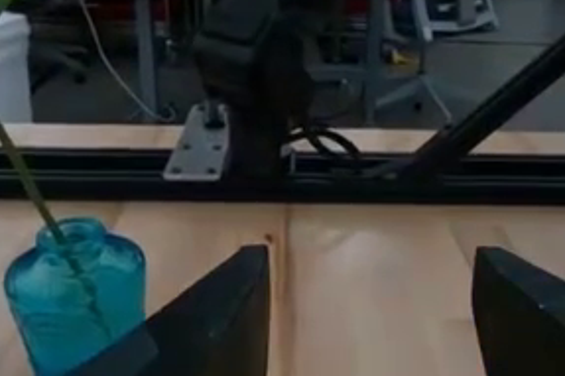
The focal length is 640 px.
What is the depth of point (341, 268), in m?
0.47
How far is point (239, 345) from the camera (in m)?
0.08
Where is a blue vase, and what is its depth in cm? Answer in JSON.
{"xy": [75, 310], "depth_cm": 31.2}
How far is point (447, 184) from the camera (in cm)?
56.4
